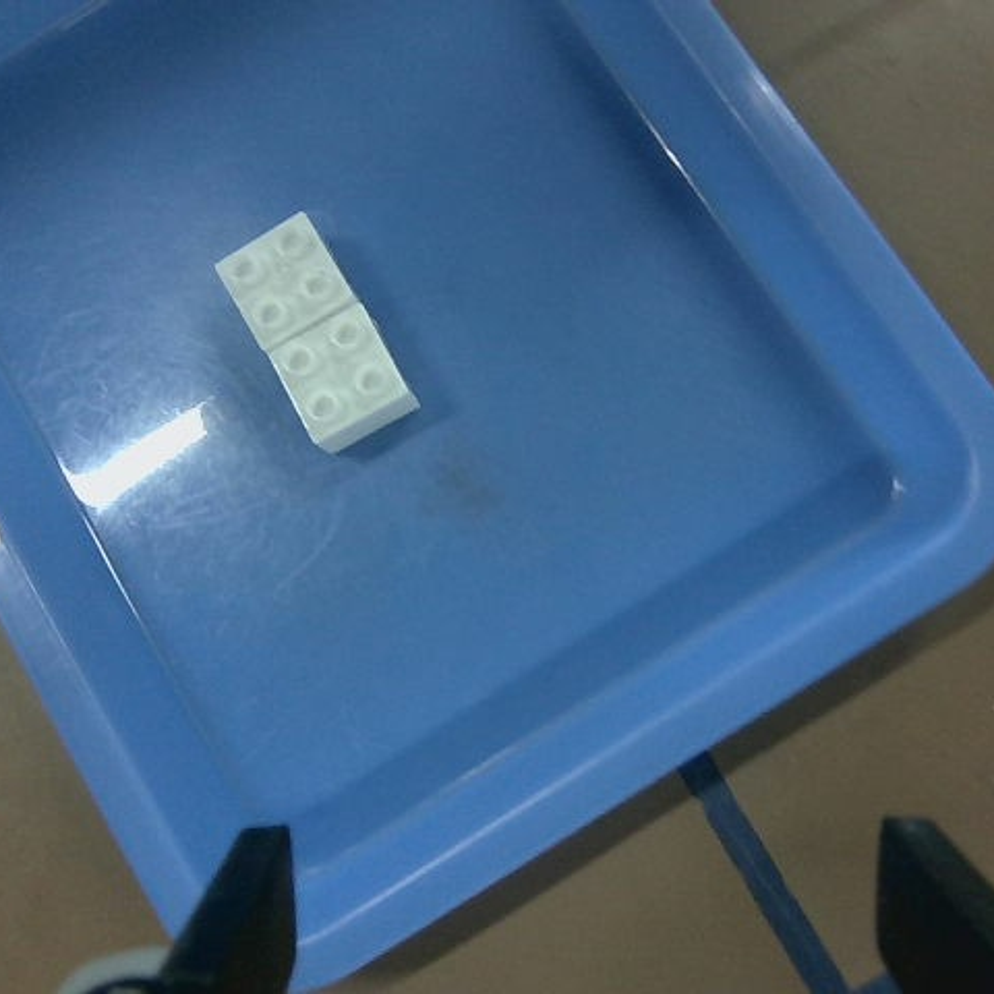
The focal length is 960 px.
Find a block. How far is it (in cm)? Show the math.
Position in the image: (336, 371)
Opposite edges: (314, 326), (370, 431)
Size in the image = √((370 - 314)² + (431 - 326)²) = 119 px
True size ≈ 3.5 cm
Depth = focal length · true size / size in the image = 960 · 3.5 / 119 = 28.2 cm
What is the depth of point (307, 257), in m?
0.287
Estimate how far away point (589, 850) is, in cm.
27.8
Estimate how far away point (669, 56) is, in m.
0.277
